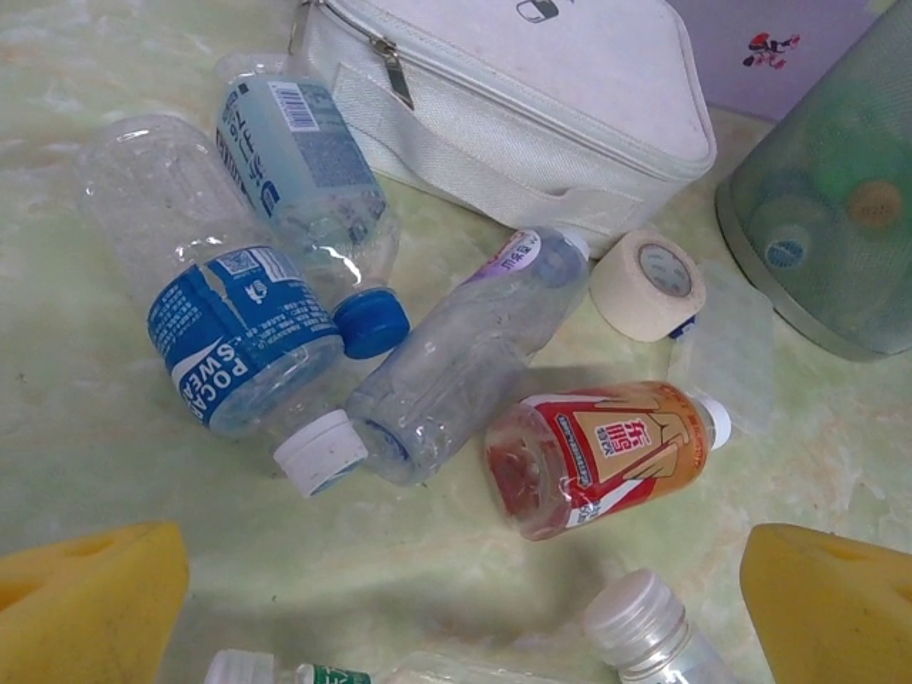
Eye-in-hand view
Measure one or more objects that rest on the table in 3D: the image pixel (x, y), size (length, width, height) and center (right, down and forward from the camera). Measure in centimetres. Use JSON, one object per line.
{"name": "clear plastic bottle", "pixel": [237, 328], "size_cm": [12.6, 5.4, 6.5], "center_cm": [-10.4, -2.2, 22.8]}
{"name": "clear plastic bottle", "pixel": [441, 388], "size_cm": [16.6, 5.0, 5.4], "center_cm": [1.1, 0.2, 27.7]}
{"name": "red labeled plastic bottle", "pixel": [557, 463], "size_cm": [12.5, 5.4, 5.8], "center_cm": [8.2, 5.6, 27.6]}

